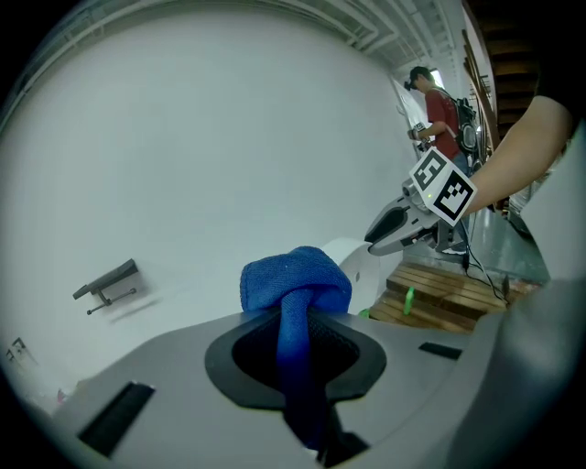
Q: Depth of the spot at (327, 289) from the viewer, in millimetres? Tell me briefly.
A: Depth: 105 mm.
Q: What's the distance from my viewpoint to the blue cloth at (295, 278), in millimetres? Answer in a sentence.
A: That's 98 mm.
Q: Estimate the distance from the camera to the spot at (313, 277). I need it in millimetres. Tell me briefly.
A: About 101 mm from the camera.
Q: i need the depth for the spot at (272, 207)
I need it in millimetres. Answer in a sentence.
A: It's roughly 519 mm from the lens.
